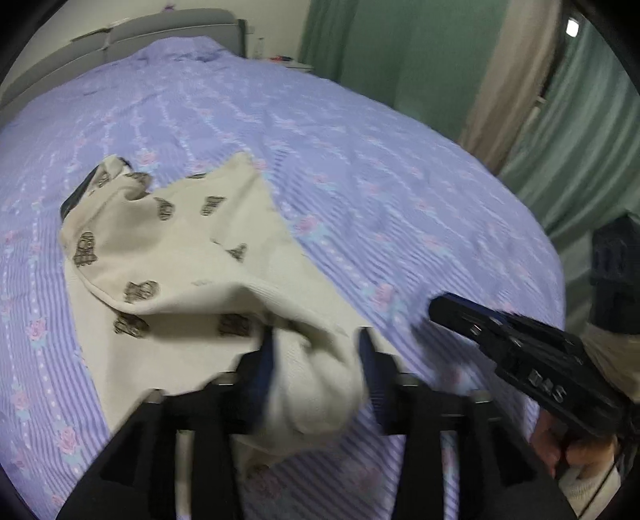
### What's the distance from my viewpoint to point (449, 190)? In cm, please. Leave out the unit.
29.2

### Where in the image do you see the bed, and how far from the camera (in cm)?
(400, 199), 24.3 centimeters

